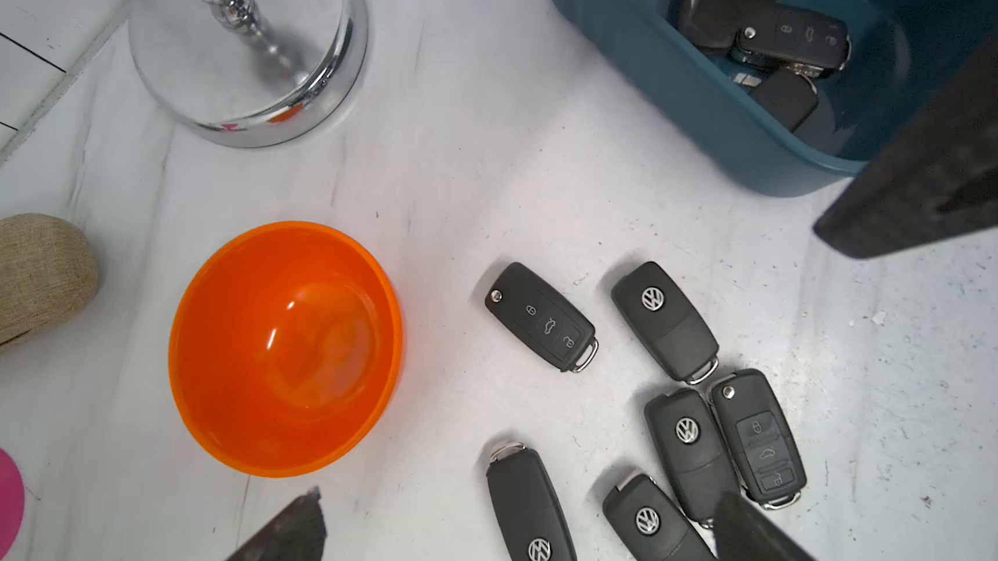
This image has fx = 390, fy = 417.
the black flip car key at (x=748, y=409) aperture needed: 3.3cm
